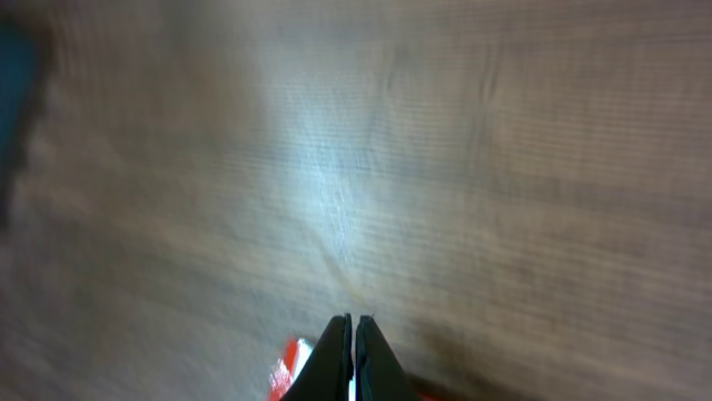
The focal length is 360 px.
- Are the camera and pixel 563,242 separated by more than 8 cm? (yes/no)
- Yes.
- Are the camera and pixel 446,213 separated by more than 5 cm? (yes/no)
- Yes.
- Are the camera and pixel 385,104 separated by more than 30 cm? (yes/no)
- No.
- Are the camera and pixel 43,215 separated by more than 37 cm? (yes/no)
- No.
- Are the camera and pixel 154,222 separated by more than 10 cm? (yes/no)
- Yes.
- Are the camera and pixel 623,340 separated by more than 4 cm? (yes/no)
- Yes.
